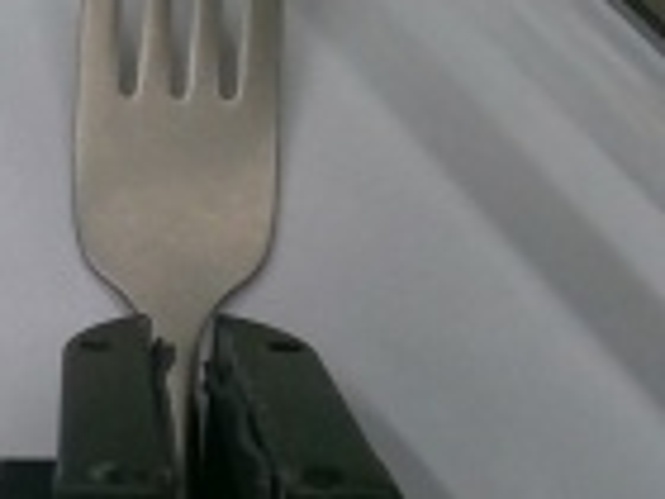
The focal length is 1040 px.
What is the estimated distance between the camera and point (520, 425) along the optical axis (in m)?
0.12

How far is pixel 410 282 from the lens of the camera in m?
0.12

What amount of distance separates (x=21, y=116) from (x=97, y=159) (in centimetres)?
2.2

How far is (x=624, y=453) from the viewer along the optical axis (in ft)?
0.39

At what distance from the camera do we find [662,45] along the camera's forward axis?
137mm

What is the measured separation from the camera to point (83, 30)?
110 millimetres

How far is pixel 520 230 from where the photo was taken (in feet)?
0.41

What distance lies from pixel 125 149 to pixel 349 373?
0.116 ft

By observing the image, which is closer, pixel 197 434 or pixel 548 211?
pixel 197 434

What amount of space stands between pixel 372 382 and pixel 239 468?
1.46 inches

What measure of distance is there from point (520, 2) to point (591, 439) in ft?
0.18

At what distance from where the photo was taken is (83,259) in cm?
10.0

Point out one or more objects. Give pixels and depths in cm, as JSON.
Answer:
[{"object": "fork", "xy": [173, 116], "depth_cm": 10.1}]

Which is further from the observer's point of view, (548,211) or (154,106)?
(548,211)

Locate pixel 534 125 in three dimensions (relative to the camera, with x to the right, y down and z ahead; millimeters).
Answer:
(22, -14, 131)

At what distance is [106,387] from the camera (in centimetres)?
8.3

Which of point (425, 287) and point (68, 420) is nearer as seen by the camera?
point (68, 420)

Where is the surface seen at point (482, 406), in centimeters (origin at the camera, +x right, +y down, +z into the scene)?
(1.5, 1.7, 11.7)
